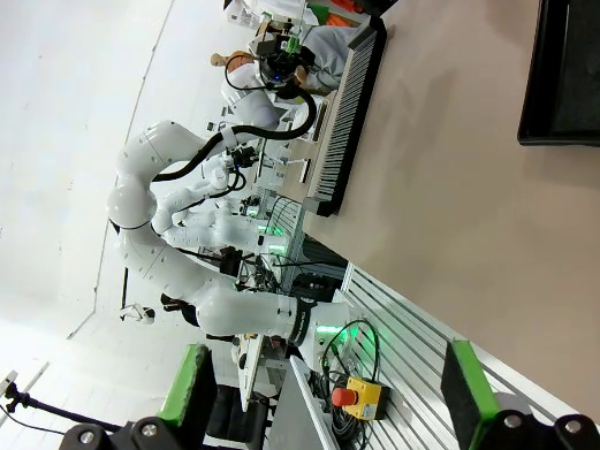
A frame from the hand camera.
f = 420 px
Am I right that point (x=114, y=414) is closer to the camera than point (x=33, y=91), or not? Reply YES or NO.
YES
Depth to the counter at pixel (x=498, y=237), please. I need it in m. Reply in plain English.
The counter at pixel (x=498, y=237) sits about 0.37m away.
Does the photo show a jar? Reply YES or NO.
NO
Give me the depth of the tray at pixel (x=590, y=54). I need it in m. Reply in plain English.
It's 0.27m away.
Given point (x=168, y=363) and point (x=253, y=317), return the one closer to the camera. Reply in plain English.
Point (x=253, y=317) is closest.
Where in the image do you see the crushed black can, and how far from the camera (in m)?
I don't see the crushed black can anywhere in the frame.
